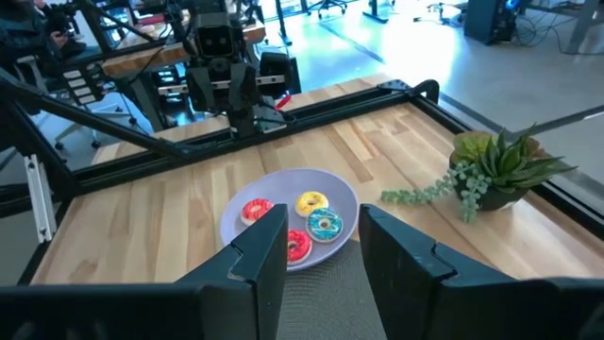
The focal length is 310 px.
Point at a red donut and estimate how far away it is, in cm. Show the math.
Location: (298, 239)
Opposite edges: (299, 263), (300, 231)
Apparent size = √((300 − 299)² + (263 − 231)²) = 32 px
Real size ≈ 4.2 cm
Depth = focal length × real size ÷ apparent size = 310 × 4.2 ÷ 32 = 40.7 cm
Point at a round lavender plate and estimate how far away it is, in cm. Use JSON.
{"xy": [279, 187], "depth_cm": 50.1}
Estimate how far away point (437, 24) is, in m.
4.010
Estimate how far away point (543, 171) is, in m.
0.341
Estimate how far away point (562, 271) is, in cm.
33.2
